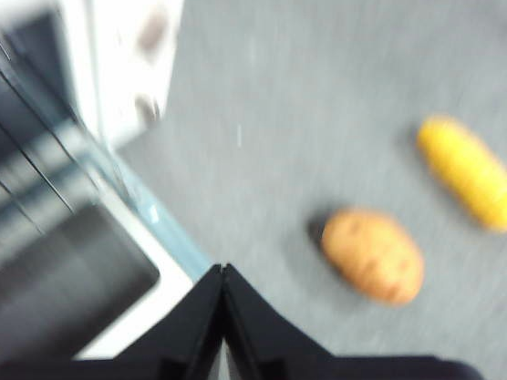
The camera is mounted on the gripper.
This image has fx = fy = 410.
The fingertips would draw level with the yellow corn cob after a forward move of 0.308 meters.
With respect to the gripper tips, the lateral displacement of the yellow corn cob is 0.241 meters to the right.
